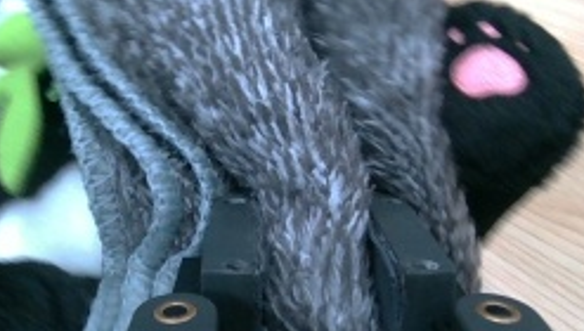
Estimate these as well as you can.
Range to the fuzzy grey fabric at (284, 190) (centimetres)? I'd estimate 9.0 centimeters.
Distance of pixel (159, 206) from the lens (centimetres)? About 9.7 centimeters from the camera.
Estimate the real-world distance between pixel (159, 206) and the fuzzy grey fabric at (284, 190). Use centimetres. Roughly 2.5 centimeters.
Need depth of pixel (289, 294) from the camera. Use centimetres. I'd say 8.2 centimeters.
I want to know how far pixel (133, 157) is from the camera. Use centimetres. 9.7 centimeters, roughly.
